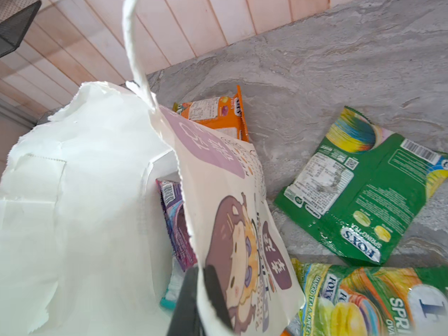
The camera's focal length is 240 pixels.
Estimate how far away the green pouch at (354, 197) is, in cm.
28.5
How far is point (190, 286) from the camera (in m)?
0.081
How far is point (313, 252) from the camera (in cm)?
31.2
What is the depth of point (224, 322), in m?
0.067
